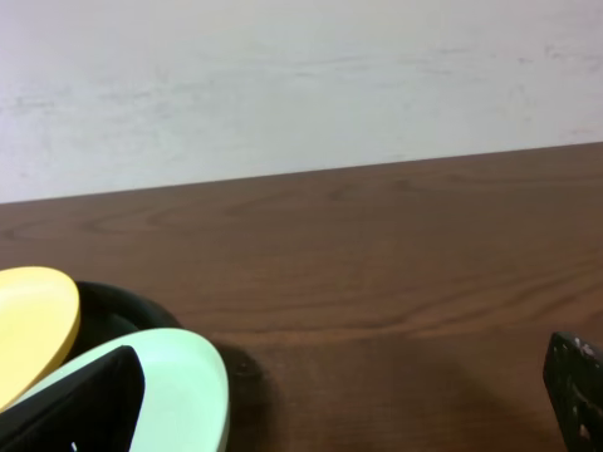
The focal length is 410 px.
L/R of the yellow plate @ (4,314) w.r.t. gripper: Left
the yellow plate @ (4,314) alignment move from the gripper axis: 302 millimetres to the left and 158 millimetres down
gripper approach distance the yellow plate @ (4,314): 229 millimetres
